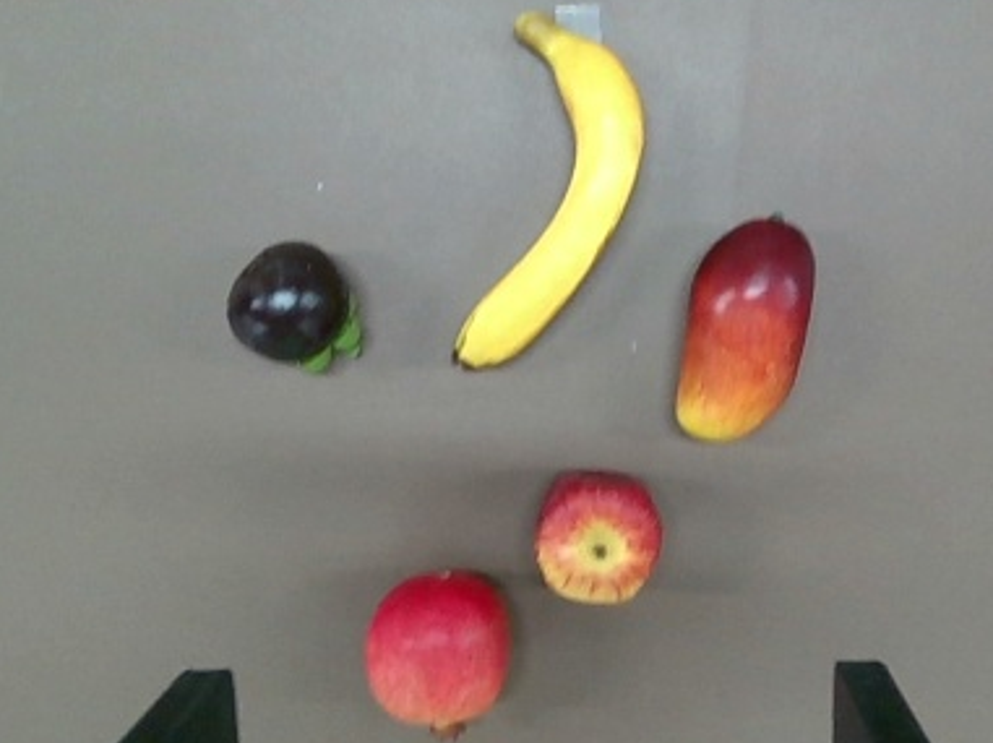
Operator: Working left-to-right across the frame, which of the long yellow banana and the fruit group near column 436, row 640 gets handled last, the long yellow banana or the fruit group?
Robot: the long yellow banana
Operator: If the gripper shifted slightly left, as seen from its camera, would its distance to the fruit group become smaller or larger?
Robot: smaller
